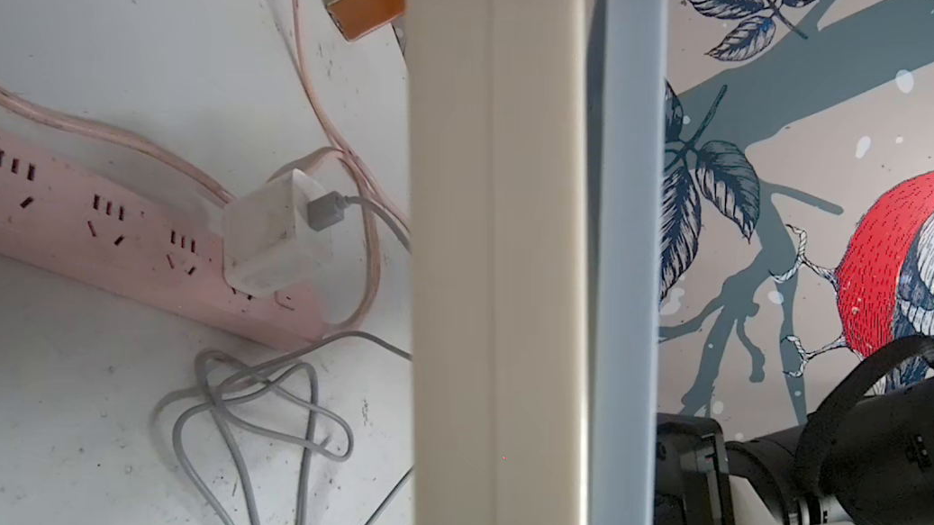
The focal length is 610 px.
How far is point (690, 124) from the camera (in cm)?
77.4
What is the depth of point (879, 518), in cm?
27.4
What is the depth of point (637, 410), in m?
0.07
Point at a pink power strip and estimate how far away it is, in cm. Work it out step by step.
Position in the image: (72, 229)
Edges: (96, 288), (135, 193)
Size in the image = sqrt((135 - 96)^2 + (288 - 193)^2) = 103 px
Actual size ≈ 4.9 cm
Distance from the camera = focal length * actual size / size in the image = 610 * 4.9 / 103 = 29.0 cm
